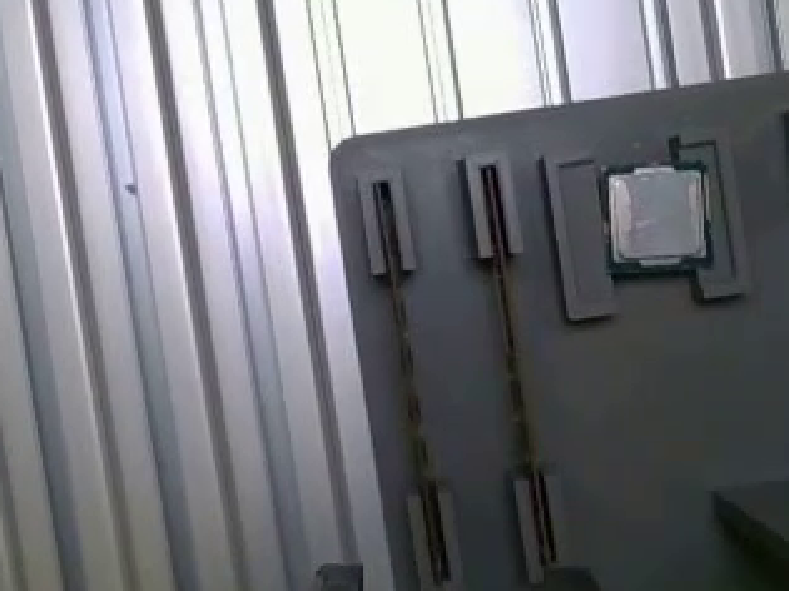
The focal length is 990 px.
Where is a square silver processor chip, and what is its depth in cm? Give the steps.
Pixel: (660, 204)
Endpoints: (655, 166), (660, 266)
Span in pixels = √((660 − 655)² + (266 − 166)²) = 100 px
True span ≈ 3.4 cm
Depth = focal length × true span / span in pixels = 990 × 3.4 / 100 = 33.7 cm
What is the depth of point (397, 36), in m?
0.353
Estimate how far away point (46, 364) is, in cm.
35.2
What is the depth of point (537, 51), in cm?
35.3
